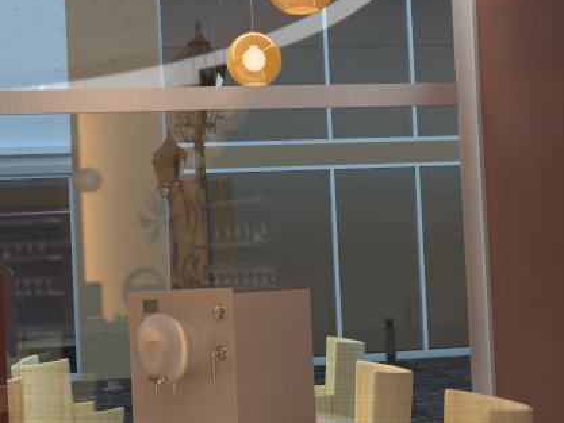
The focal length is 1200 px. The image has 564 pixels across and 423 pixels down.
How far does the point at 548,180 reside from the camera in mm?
6385

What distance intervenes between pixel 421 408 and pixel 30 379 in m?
2.39

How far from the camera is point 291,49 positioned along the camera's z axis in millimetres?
7549

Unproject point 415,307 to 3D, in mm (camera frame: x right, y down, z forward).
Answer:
(849, 609, 7549)

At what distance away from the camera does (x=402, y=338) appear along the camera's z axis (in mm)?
7528

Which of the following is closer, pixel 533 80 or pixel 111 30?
pixel 533 80

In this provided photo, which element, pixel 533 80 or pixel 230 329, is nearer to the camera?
pixel 230 329

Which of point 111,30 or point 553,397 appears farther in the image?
point 111,30

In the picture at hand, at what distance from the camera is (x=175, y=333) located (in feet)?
7.42

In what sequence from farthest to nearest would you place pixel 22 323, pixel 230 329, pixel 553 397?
pixel 22 323 → pixel 553 397 → pixel 230 329

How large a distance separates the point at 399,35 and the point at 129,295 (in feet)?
18.0

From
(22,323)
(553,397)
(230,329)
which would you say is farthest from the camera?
(22,323)

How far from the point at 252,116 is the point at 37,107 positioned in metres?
1.28

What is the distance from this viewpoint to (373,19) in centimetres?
763

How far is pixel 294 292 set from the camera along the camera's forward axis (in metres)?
2.42

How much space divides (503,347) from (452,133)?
4.65 feet

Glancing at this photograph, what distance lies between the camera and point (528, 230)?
6.76m

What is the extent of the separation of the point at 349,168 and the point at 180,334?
17.5ft

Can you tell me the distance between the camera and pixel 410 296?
755 centimetres

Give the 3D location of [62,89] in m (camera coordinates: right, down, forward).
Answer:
(-1.30, -0.73, 7.35)

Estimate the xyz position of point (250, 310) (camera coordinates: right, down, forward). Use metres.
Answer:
(-0.06, 0.19, 2.31)

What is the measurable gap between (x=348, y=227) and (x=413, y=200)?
45cm

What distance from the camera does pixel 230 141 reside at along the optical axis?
747 centimetres
